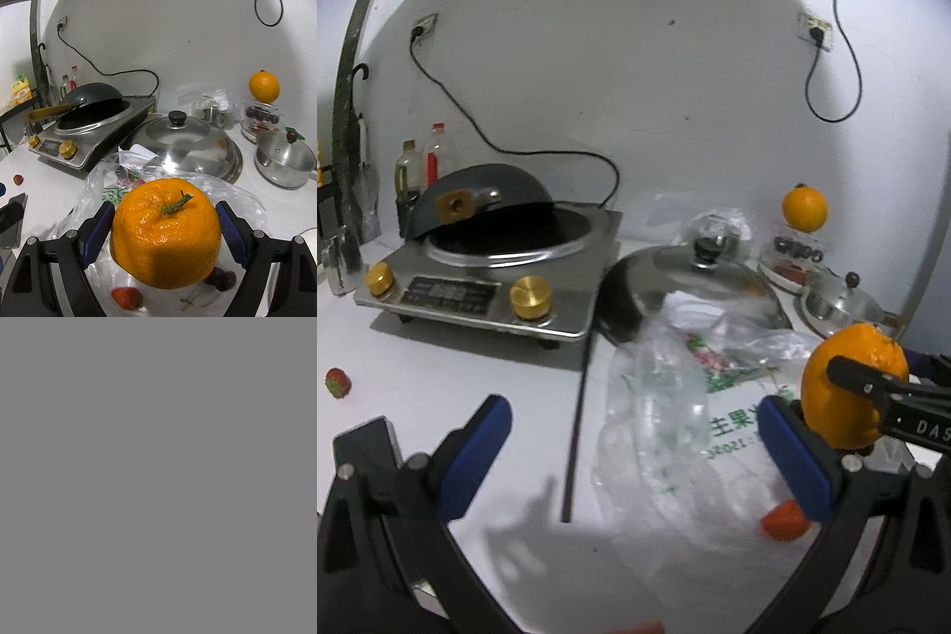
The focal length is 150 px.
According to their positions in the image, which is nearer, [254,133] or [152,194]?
[152,194]

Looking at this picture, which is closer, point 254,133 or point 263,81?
point 263,81

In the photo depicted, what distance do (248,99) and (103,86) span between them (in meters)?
0.500

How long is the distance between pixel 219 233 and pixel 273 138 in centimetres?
31.1

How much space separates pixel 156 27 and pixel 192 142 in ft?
1.625

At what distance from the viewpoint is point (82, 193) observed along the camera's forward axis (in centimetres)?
21.3

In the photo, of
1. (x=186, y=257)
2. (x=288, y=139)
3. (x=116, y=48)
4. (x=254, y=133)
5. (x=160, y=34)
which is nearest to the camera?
(x=186, y=257)

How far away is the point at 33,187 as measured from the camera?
32.3 cm

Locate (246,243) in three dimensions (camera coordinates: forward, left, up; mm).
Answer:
(62, -45, -44)

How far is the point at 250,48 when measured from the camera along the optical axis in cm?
35.7

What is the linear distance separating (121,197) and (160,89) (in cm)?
48.9

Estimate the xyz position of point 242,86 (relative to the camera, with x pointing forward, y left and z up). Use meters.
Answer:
(0.452, -0.297, 0.261)

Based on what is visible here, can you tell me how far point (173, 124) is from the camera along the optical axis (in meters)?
0.349

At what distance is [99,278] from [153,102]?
20.77 inches

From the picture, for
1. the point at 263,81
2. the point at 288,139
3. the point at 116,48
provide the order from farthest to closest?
the point at 116,48, the point at 263,81, the point at 288,139

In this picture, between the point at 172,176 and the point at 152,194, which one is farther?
the point at 172,176

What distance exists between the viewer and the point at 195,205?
0.303ft

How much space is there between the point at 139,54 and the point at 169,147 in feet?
1.568

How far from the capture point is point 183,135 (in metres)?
0.329

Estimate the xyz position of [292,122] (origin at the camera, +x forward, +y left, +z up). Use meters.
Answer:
(0.419, -0.517, 0.142)

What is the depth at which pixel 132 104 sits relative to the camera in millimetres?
493

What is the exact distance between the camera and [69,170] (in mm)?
372

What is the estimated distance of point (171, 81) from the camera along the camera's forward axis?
0.557m
